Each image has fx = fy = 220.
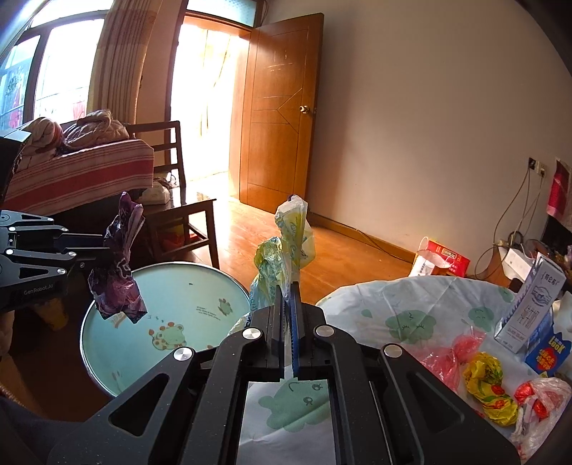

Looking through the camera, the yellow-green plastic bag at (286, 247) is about 12.5 centimeters away.
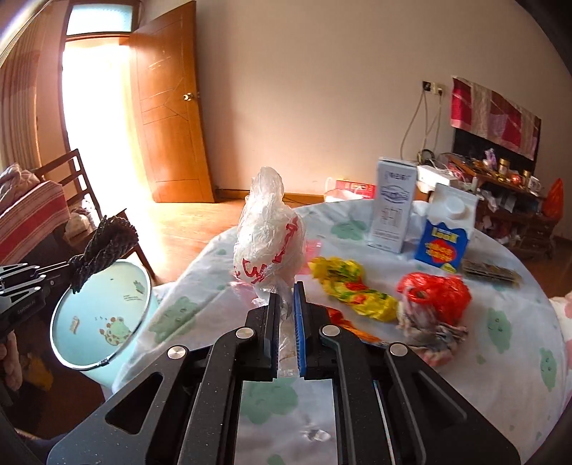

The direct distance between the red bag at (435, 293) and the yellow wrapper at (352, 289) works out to 8.9 centimeters.
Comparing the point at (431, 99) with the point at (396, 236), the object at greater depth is the point at (431, 99).
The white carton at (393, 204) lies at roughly 26.8 centimeters from the camera.
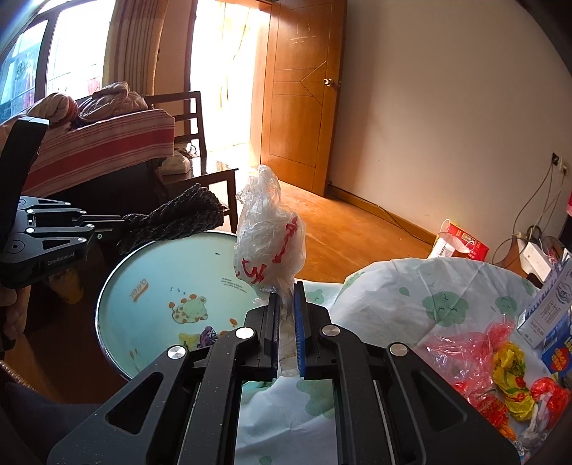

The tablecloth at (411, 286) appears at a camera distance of 21.1 centimeters.
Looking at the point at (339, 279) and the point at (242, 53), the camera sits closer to the point at (339, 279).
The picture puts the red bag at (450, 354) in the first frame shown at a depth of 12.6 centimeters.
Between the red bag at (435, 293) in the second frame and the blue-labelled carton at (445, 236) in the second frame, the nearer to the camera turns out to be the red bag.
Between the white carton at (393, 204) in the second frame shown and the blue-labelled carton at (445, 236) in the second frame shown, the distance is 8.8 centimeters.
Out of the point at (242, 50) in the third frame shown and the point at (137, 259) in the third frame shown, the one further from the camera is the point at (242, 50) in the third frame shown.
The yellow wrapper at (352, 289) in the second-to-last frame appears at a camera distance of 21.7 centimeters.
